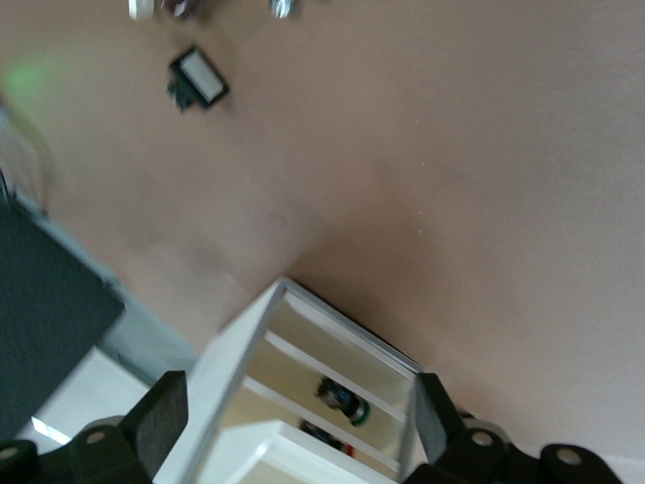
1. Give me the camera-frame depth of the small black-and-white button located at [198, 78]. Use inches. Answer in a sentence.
The small black-and-white button located at [198, 78] lies at roughly 13.9 in from the camera.
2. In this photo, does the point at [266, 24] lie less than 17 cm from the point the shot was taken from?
no
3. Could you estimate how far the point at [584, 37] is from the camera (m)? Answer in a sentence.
The camera is separated from the point at [584, 37] by 0.253 m.
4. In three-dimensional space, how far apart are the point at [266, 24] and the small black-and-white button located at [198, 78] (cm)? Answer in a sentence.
The distance separating the point at [266, 24] and the small black-and-white button located at [198, 78] is roughly 8.0 cm.
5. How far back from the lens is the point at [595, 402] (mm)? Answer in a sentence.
In camera coordinates, the point at [595, 402] has a depth of 518 mm.
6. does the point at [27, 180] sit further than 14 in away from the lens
yes
